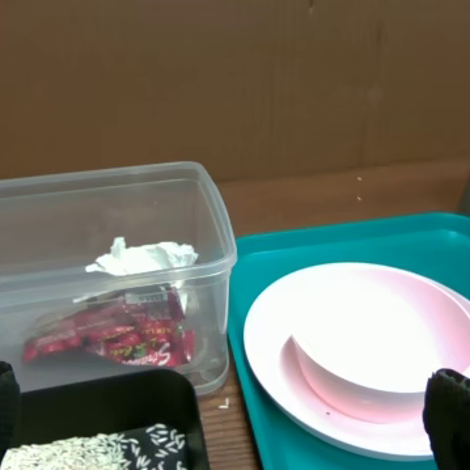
The Euclidean distance from the gripper fingertips to the teal tray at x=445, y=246 is 16.7 inches.
The Euclidean distance from the gripper fingertips to the larger white plate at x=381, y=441 is 7.8 inches.
